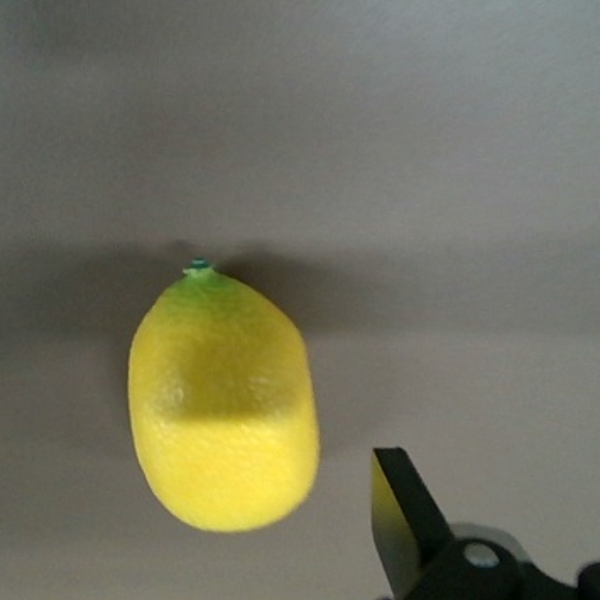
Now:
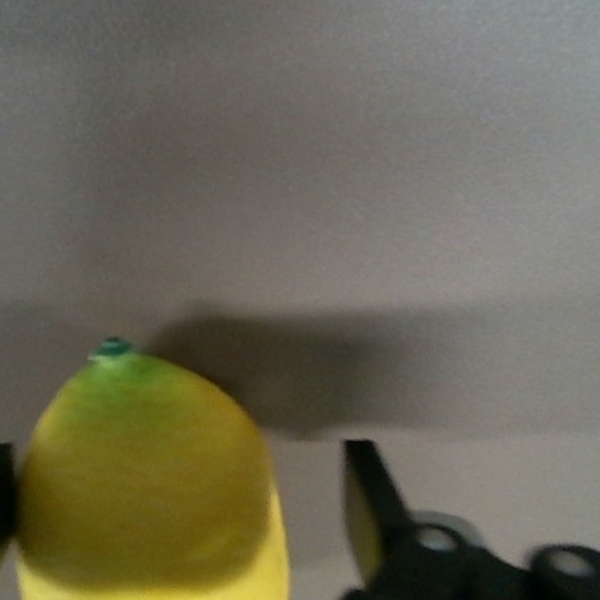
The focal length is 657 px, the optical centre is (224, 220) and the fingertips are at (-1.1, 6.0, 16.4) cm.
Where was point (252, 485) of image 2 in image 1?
[295, 360]
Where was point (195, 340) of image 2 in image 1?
[245, 268]
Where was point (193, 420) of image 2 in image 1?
[256, 312]
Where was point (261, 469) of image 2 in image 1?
[301, 352]
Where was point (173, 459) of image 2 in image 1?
[243, 333]
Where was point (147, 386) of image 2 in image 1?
[223, 289]
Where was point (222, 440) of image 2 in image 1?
[275, 327]
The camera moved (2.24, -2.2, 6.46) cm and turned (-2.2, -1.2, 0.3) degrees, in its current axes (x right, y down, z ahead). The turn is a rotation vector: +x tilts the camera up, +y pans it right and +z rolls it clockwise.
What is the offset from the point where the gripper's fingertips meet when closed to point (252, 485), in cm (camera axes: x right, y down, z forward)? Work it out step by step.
Match in image 1: (295, 360)
Lens distortion: small
Without the rotation = (295, 360) rotated by (2.2, 1.2, -0.3) degrees = (309, 334)
Disparity in y = 334 - 485 = -151 px
Pixels from centre = 334 - 220 = 114 px
Depth = (focal length * move down - pixels from centre * move ahead) / disparity = (657 * (-2.2) - 114 * 6.46) / (-151) = (-1445.4 - 736.44) / (-151) = -2181.84 / (-151) = 14.4 cm
Right of the camera = (x - centre x) * depth / focal length = (252 - 224) * 14.4 / 657 = 0.6 cm
Down from the camera = (y - centre y) * depth / focal length = (485 - 220) * 14.4 / 657 = 5.8 cm
From the fingertips = (right, down, depth) - fingertips = (0.6, 5.8, 14.4) - (-1.1, 6.0, 16.4) = (1.7, -0.2, -2.0) cm
Would closing now pinch that exact spot? yes
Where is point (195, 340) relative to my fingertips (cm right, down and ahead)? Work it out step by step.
Match in image 1: (245, 268)
Lens distortion: small
Without the rotation = (245, 268) rotated by (2.2, 1.2, -0.3) degrees = (259, 243)
Disparity in y = 243 - 340 = -97 px
Pixels from centre = 243 - 220 = 23 px
Depth = (focal length * move down - pixels from centre * move ahead) / disparity = (657 * (-2.2) - 23 * 6.46) / (-97) = (-1445.4 - 148.58) / (-97) = -1593.98 / (-97) = 16.4 cm
Right of the camera = (x - centre x) * depth / focal length = (195 - 224) * 16.4 / 657 = -0.7 cm
Down from the camera = (y - centre y) * depth / focal length = (340 - 220) * 16.4 / 657 = 3.0 cm
From the fingertips = (right, down, depth) - fingertips = (-0.7, 3.0, 16.4) - (-1.1, 6.0, 16.4) = (0.4, -3.0, 0.0) cm
Would closing now pinch that exact spot? no
